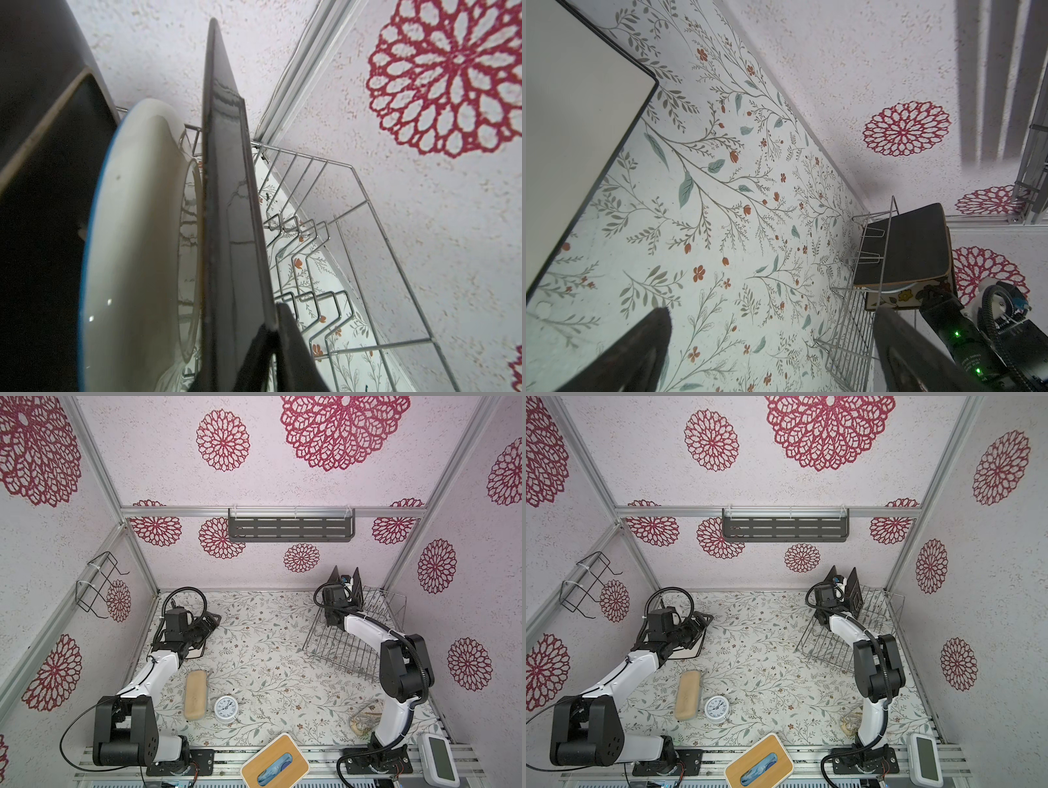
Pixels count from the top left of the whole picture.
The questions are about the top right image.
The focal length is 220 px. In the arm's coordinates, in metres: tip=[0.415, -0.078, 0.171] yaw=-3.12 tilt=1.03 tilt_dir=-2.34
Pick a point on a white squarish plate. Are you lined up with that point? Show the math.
White squarish plate: at (545, 136)
Spot straight below the gripper: (628, 278)
Offset right in the picture: about -0.068 m
Offset up in the picture: about 0.100 m
Picture right, in the arm's axes = (cos(yaw), sin(yaw)) = (cos(-3.12), sin(-3.12)) = (-1.000, -0.022)
Picture up, in the arm's axes = (-sin(yaw), cos(yaw)) = (0.022, -1.000)
Move = offset right * picture right + offset up * picture up = -0.068 * (-1.000, -0.022) + 0.100 * (0.022, -1.000) = (0.070, -0.099) m
New position = tip + move = (0.415, -0.078) + (0.070, -0.099) = (0.485, -0.177) m
Distance to move = sqrt(0.070^2 + (-0.099)^2) = 0.121 m
Lined up (within 0.02 m)? 0.121 >= 0.02, so no
